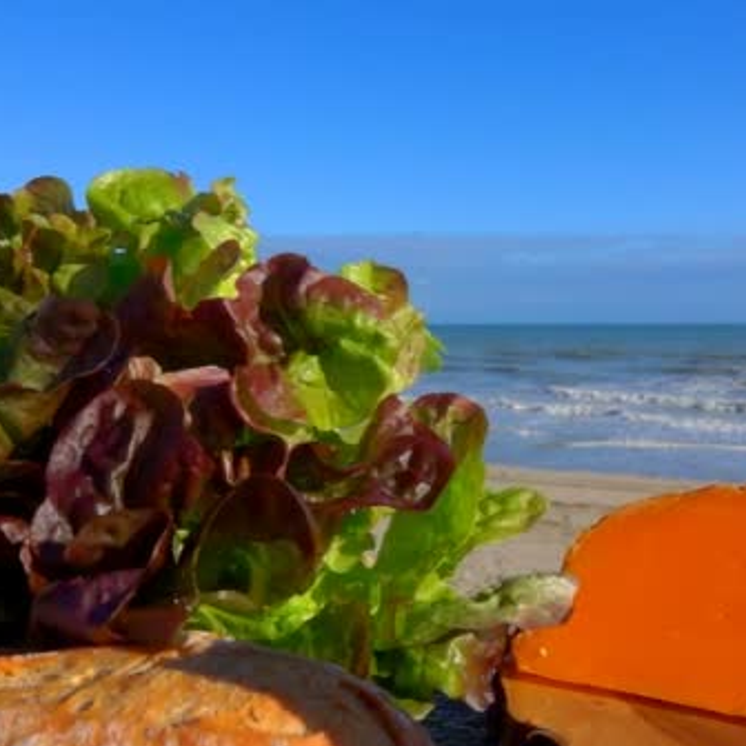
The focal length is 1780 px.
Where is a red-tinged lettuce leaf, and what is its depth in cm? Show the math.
Position in the image: (116, 485)
Edge pixels: (41, 591), (174, 396)
Size in pixels = √((174 - 41)² + (591 - 396)²) = 236 px
Actual size ≈ 7.4 cm
Distance from the camera = focal length · actual size / size in pixels = 1780 · 7.4 / 236 = 55.8 cm
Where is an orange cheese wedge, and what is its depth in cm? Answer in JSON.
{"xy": [722, 596], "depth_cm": 68.1}
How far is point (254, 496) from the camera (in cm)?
55.9
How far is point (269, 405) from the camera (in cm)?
57.1
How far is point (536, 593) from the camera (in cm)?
64.9
